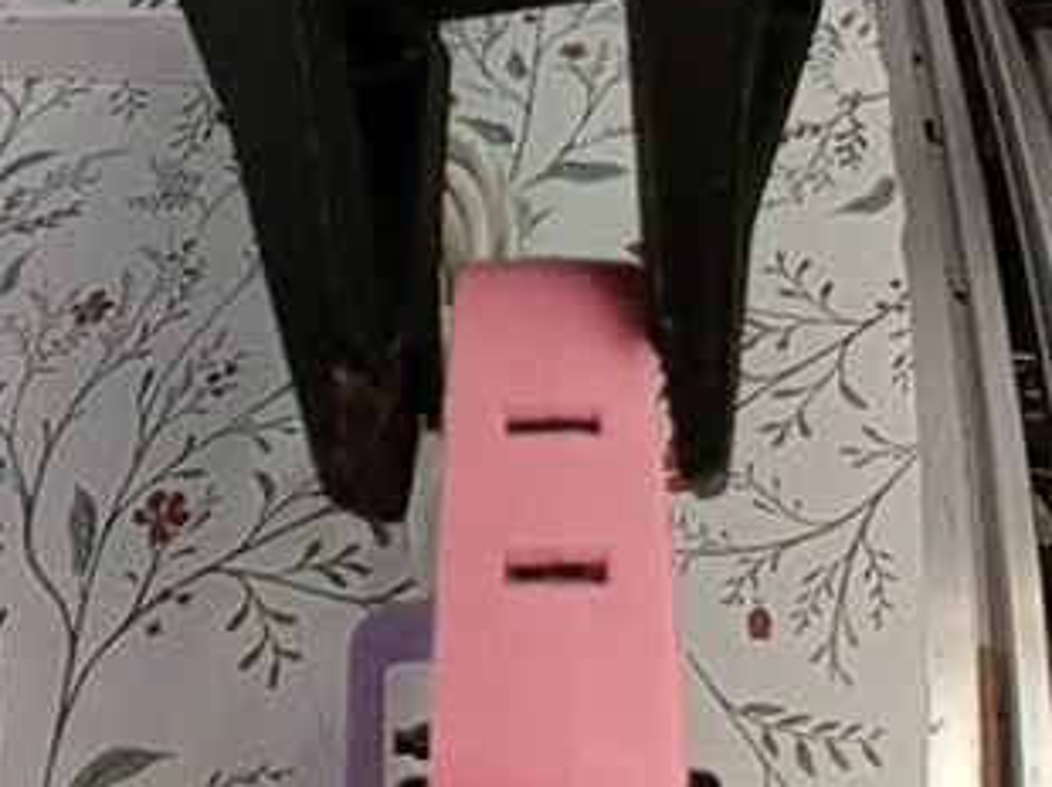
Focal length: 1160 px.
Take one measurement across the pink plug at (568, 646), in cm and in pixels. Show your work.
Physical size ~ 1.6 cm
Edge pixels: (436, 646), (680, 646)
Size in the image = 680 - 436 = 244 px
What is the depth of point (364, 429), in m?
0.096
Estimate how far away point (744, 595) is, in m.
0.249
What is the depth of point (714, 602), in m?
0.248
